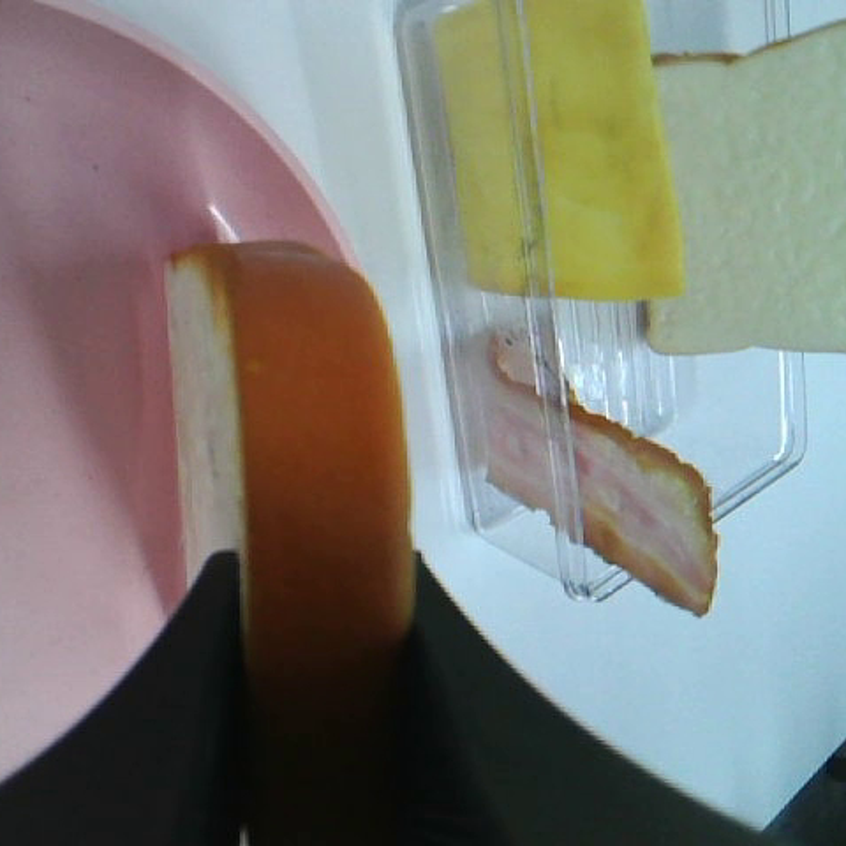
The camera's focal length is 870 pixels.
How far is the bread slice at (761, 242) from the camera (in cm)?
28.6
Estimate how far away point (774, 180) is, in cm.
28.4
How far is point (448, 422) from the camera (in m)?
0.293
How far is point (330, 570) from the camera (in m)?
0.085
